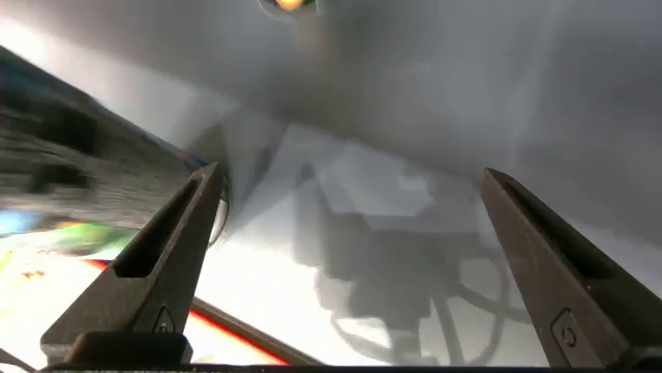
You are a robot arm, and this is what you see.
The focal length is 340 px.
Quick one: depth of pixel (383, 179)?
Looks like 0.204 meters.
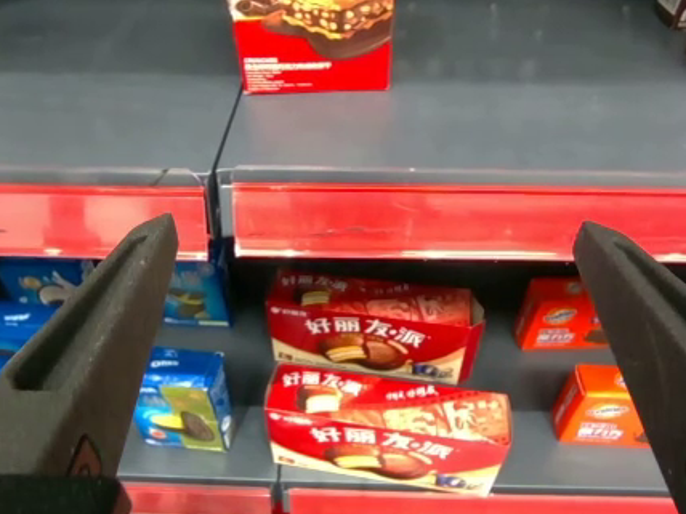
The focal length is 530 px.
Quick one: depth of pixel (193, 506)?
Looks like 0.578 meters.
